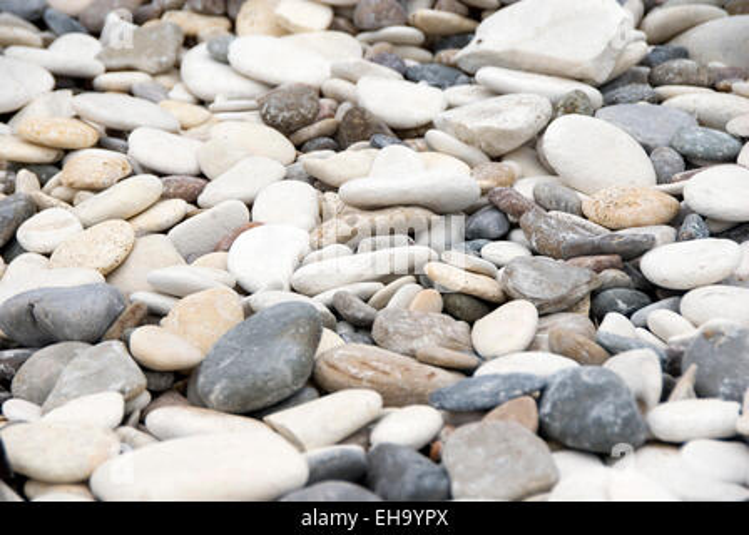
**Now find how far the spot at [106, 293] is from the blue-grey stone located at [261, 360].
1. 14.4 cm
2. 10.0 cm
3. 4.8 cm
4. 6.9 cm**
2

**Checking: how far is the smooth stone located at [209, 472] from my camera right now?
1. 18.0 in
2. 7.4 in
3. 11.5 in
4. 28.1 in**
1

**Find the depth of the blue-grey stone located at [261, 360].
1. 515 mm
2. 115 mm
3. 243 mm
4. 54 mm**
1

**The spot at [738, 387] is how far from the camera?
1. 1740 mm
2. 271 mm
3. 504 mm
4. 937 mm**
3

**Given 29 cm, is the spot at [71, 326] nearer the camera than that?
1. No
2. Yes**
1

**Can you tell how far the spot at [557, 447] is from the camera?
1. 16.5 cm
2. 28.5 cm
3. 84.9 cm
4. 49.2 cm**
4

